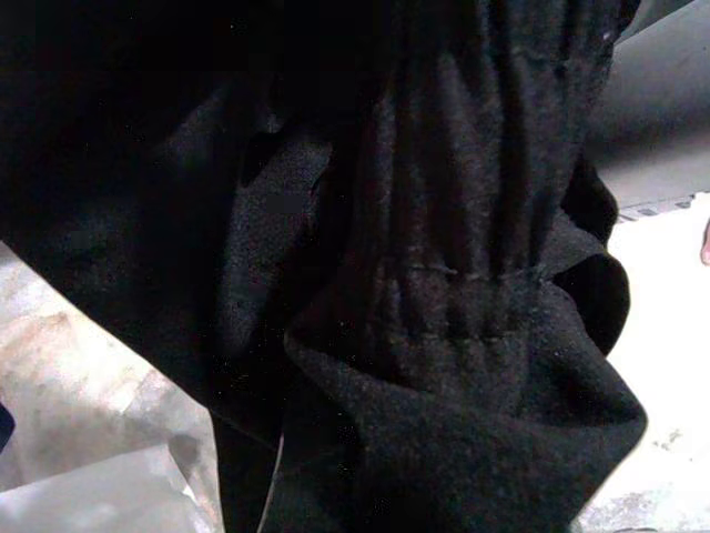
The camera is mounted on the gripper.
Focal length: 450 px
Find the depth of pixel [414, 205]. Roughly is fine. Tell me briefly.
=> I'd estimate 59 mm.
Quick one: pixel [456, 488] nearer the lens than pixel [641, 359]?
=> yes
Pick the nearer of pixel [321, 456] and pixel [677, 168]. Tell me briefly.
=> It's pixel [321, 456].
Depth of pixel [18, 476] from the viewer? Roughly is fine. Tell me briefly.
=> Its depth is about 678 mm.
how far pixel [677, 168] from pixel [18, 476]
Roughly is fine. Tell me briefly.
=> approx 891 mm
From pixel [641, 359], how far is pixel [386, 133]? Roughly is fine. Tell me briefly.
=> Roughly 769 mm.
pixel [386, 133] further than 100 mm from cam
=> no
